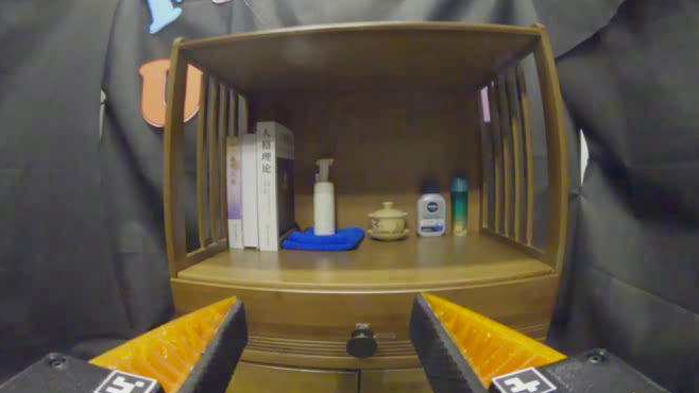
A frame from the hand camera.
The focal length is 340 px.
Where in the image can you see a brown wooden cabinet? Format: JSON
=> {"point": [363, 256]}
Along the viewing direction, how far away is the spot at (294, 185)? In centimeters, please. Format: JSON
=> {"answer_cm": 76.7}
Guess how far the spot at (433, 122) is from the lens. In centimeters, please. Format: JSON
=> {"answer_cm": 74.6}
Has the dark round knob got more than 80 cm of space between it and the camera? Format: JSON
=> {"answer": false}
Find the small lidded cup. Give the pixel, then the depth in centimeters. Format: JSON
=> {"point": [389, 221], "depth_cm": 68.9}
